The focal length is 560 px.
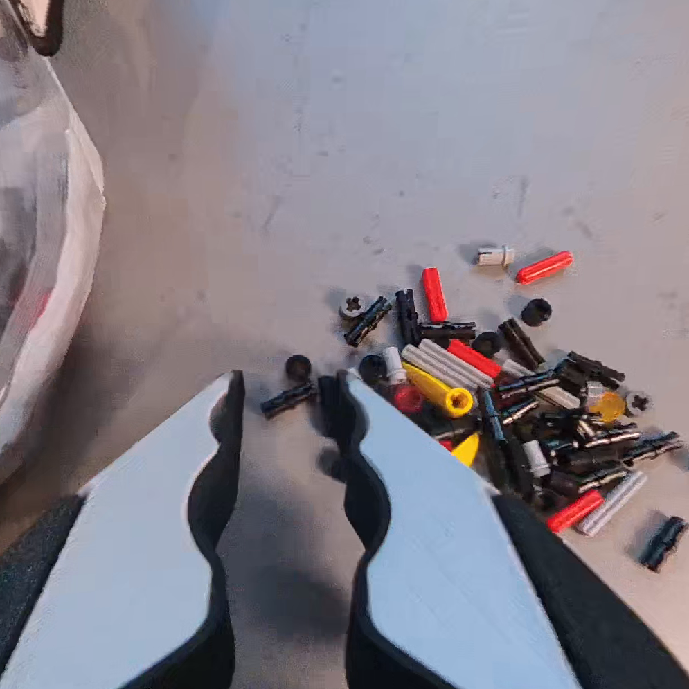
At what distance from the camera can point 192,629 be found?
64mm

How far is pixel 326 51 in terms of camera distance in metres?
0.199

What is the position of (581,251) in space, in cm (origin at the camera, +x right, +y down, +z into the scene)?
(6.9, -2.6, 18.2)

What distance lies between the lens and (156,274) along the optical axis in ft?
0.559

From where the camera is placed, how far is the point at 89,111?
0.613 ft

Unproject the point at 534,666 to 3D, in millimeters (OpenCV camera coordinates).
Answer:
(23, 39, 64)

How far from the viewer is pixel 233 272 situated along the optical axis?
0.565 feet

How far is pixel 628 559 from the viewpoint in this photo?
0.153 meters

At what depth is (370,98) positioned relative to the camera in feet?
0.639

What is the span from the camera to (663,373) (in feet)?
0.562

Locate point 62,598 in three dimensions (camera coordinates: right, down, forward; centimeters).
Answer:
(-3.8, 3.4, 6.7)

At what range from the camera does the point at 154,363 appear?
16.1 centimetres
